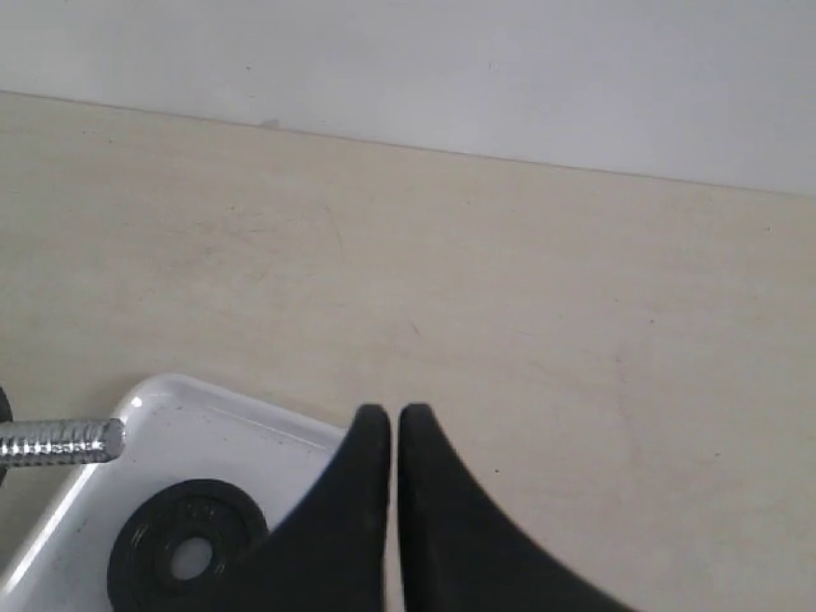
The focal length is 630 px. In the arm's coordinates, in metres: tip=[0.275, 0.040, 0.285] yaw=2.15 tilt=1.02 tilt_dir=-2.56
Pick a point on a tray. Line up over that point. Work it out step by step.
Tray: at (166, 409)
Going straight down, the gripper lands: below the picture
Gap right in the picture ≈ -0.164 m
Gap up in the picture ≈ 0.151 m
Picture right, in the arm's axes = (cos(yaw), sin(yaw)) = (cos(2.15), sin(2.15)) = (-0.547, 0.837)
Picture up, in the arm's axes = (-sin(yaw), cos(yaw)) = (-0.837, -0.547)
Move = gap right × picture right + gap up × picture up = -0.164 × (-0.547, 0.837) + 0.151 × (-0.837, -0.547) = (-0.037, -0.220) m
New position = tip + move = (0.275, 0.040) + (-0.037, -0.220) = (0.238, -0.180) m
Length of the move = √((-0.037)² + (-0.220)²) = 0.223 m
Lined up before the move (within 0.02 m)? 0.223 ≥ 0.02, so no
